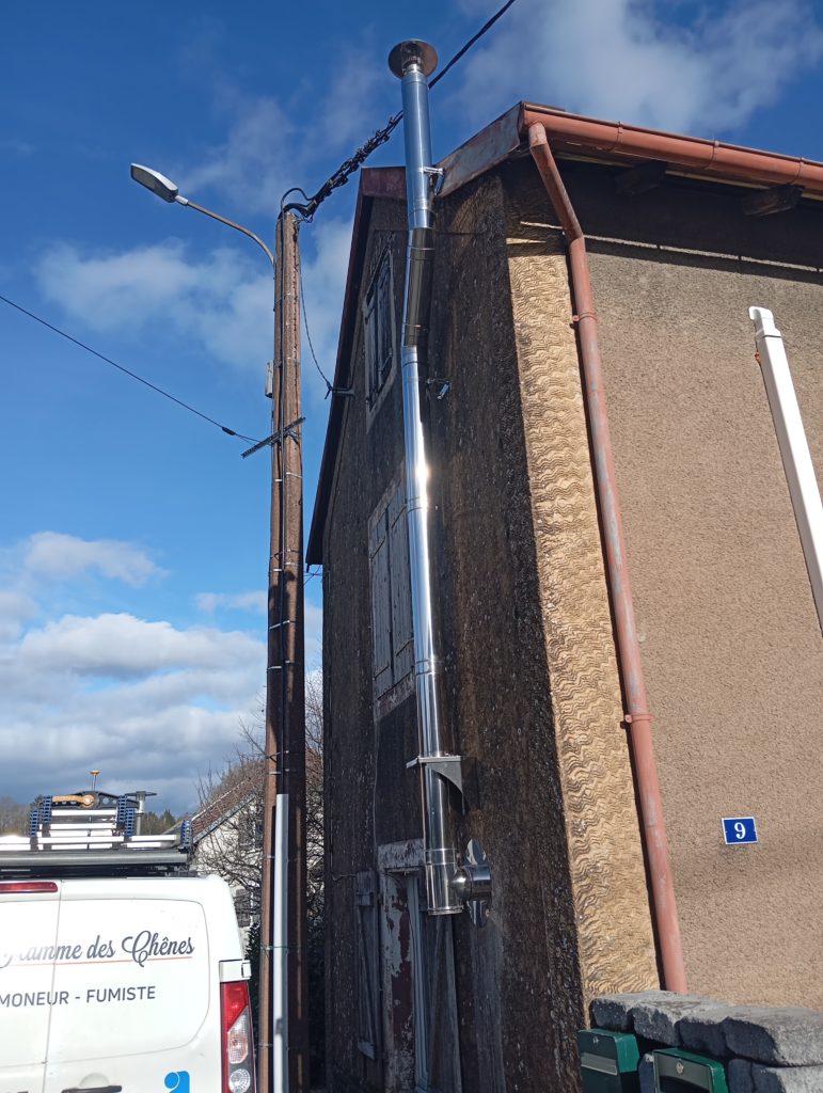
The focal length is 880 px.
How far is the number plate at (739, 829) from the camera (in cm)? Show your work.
Edges: (722, 831), (757, 831)
True size ≈ 14.3 cm
Size in pixels = 757 − 722 = 35 px
Depth = focal length × true size ÷ size in pixels = 880 × 14.3 ÷ 35 = 359.5 cm
